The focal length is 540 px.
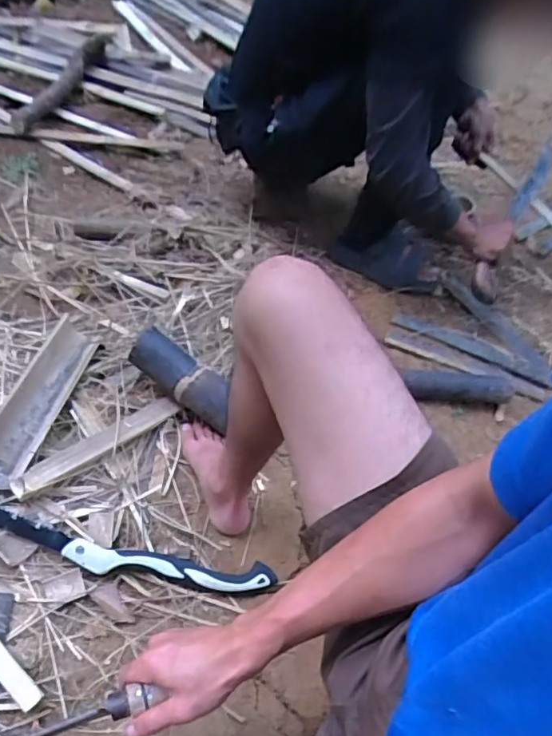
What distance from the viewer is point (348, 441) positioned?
1.663 feet

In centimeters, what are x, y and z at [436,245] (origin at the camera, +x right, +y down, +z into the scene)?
(39.8, -28.7, 155.4)

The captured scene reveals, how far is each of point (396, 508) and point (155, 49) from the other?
2.276 m

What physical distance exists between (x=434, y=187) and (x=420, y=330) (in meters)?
0.306

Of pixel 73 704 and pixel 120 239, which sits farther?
pixel 120 239

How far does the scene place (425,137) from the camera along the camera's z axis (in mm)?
1116

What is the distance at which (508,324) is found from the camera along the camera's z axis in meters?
1.409

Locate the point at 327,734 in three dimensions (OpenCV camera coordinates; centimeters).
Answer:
(4.8, 32.7, 43.5)

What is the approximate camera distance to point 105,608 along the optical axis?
0.743 metres

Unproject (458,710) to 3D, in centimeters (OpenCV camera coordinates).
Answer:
(11.0, 20.5, 30.4)

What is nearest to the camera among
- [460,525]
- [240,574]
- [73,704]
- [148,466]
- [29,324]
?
[460,525]

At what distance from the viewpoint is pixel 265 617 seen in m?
0.440

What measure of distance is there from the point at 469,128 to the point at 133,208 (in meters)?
0.802

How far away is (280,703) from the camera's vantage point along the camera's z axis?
0.702 meters

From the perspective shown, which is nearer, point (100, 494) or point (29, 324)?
point (100, 494)

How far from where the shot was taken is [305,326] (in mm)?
521

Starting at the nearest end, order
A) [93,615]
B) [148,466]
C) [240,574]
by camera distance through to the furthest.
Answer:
[93,615] → [240,574] → [148,466]

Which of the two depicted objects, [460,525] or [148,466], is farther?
[148,466]

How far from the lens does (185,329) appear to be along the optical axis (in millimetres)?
1122

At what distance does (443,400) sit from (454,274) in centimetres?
47.6

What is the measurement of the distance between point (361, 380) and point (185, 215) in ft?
3.540

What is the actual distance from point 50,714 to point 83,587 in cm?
18.6

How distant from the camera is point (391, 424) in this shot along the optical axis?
1.666ft
